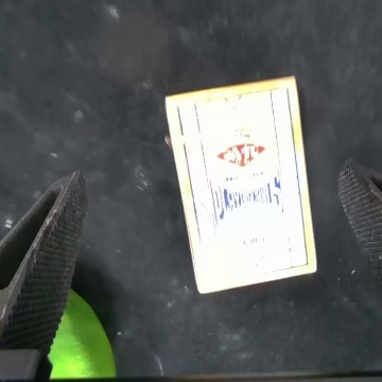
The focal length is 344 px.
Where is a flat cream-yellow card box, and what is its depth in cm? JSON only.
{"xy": [243, 201], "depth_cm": 16.7}
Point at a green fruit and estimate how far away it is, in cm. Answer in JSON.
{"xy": [81, 345], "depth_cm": 14.5}
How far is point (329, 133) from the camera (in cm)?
18.2
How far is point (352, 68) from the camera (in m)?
0.18
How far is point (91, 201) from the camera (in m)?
0.18
